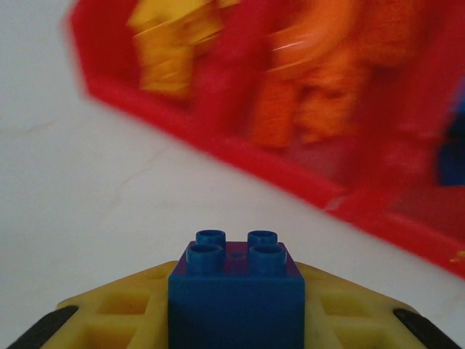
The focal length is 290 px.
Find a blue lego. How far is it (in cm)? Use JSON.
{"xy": [236, 294], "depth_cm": 6.9}
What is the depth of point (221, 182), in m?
0.252
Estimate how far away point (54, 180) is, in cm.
27.7
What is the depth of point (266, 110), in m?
0.233
